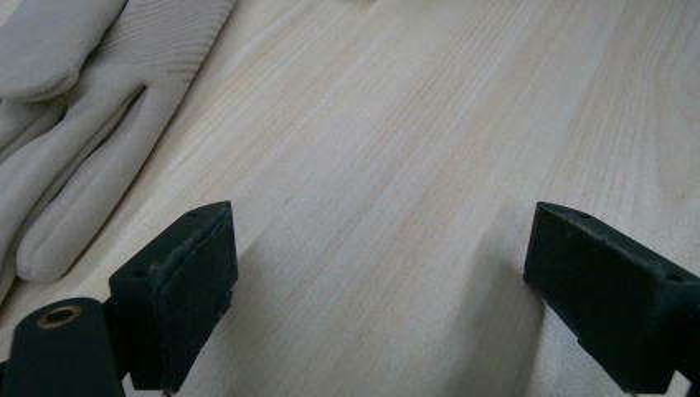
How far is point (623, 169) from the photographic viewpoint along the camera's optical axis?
0.119 metres

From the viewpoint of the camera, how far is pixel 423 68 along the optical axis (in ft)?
0.461

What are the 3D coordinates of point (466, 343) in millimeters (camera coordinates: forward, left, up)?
(94, -31, -38)

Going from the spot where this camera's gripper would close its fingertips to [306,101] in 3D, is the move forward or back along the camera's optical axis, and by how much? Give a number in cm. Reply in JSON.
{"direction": "forward", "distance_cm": 2.0}

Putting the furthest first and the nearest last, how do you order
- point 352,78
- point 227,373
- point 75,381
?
1. point 352,78
2. point 227,373
3. point 75,381

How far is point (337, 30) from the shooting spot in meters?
0.151

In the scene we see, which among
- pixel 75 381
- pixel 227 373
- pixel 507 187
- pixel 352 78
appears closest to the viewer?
pixel 75 381

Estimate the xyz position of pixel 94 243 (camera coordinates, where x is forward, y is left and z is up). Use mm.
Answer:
(107, 76, -14)

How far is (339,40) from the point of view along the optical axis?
148 millimetres

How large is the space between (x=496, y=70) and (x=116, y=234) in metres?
0.146

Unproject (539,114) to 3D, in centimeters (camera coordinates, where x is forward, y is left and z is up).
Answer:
(13.0, -7.0, 3.0)

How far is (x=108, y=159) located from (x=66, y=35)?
41mm

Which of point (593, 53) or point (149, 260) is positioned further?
point (593, 53)

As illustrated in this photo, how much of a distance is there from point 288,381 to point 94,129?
9.1 centimetres

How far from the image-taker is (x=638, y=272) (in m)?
0.061

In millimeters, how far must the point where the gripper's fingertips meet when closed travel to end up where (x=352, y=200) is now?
11

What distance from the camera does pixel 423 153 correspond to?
122 millimetres

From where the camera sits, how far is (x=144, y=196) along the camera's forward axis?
0.114m

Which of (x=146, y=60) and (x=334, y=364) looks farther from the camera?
(x=146, y=60)

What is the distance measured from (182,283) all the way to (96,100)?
0.078 meters

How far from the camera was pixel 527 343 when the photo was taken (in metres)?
0.094

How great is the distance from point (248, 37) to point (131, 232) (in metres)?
0.091

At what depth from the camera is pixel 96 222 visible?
0.104 meters

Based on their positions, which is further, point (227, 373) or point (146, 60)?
point (146, 60)

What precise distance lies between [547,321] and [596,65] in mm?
108

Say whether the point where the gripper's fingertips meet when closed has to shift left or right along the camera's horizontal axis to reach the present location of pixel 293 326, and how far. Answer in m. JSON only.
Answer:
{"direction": "left", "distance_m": 0.026}

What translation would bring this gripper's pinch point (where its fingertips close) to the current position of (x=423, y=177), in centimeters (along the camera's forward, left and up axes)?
(0.5, -1.4, 1.3)
